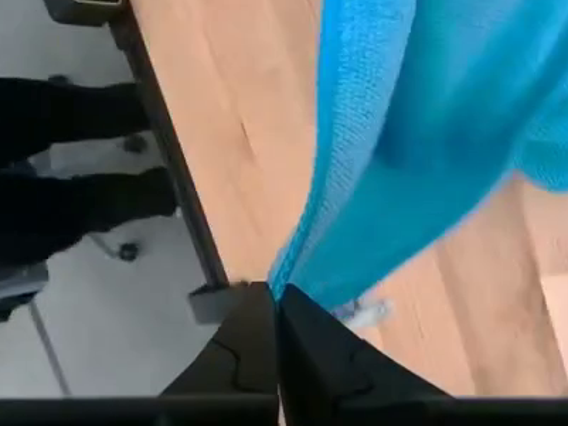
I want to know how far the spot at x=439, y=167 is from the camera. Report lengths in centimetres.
23 cm
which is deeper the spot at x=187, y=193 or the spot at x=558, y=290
the spot at x=187, y=193
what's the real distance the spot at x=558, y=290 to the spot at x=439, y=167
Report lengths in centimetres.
9 cm
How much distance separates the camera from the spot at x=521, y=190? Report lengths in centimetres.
24 cm
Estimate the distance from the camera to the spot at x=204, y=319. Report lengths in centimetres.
36 cm
